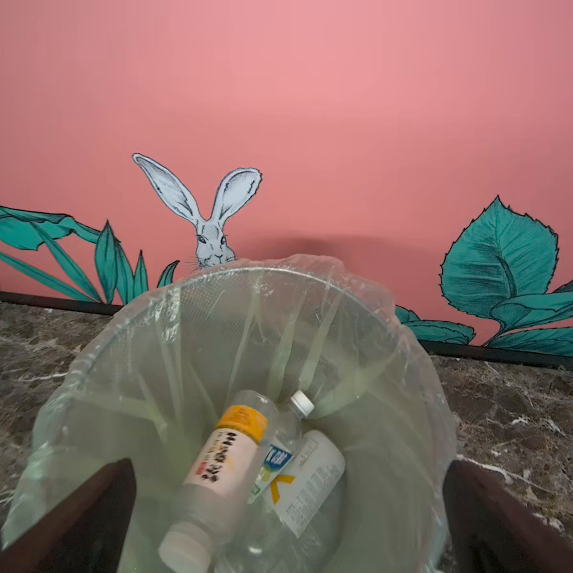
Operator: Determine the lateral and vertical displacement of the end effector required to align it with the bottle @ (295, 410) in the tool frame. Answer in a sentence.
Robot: The gripper should go 1.4 centimeters right and 20.3 centimeters down.
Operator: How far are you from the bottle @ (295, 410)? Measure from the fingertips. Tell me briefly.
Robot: approx 30.5 centimeters
